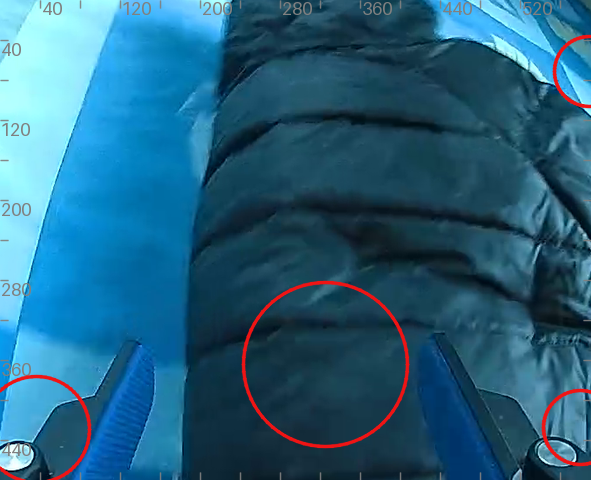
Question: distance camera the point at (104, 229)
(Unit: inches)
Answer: 7.7

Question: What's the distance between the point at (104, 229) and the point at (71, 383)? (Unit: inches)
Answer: 2.4

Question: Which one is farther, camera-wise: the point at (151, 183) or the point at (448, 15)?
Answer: point at (448, 15)

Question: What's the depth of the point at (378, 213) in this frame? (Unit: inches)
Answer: 6.5

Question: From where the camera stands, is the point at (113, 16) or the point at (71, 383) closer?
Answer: point at (71, 383)

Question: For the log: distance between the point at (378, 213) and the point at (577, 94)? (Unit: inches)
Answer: 19.9

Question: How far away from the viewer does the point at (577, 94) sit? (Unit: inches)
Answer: 21.3

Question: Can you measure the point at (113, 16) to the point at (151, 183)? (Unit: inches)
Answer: 4.4

